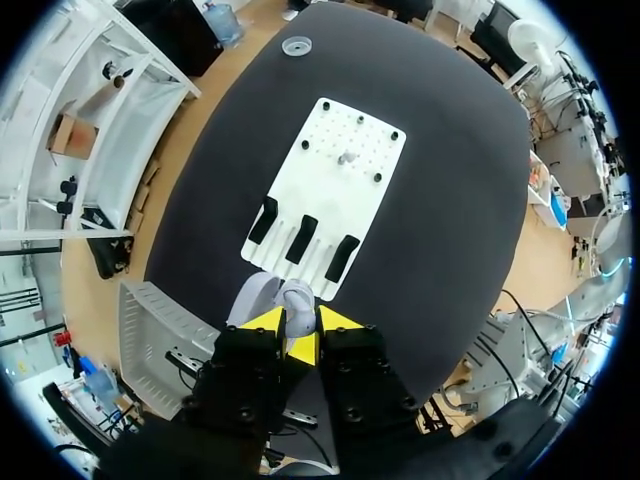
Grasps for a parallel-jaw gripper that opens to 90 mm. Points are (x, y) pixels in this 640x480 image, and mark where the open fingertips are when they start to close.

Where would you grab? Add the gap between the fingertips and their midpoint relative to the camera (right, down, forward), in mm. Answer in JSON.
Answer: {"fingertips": [[290, 233], [316, 246]], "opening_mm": 42, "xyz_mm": [-6, 9, 302]}

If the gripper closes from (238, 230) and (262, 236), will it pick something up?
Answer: No

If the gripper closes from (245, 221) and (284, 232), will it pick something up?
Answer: Yes

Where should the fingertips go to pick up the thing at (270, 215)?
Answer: [[254, 215], [279, 227]]

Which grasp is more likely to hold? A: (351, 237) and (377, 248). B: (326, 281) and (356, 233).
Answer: B

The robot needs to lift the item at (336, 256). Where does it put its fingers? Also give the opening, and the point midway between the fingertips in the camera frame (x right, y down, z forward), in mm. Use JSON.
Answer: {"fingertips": [[327, 250], [353, 263]], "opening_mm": 42, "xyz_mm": [47, 34, 297]}

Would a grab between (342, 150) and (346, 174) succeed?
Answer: Yes

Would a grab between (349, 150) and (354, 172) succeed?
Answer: Yes

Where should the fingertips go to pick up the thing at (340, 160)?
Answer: [[327, 163], [363, 160]]

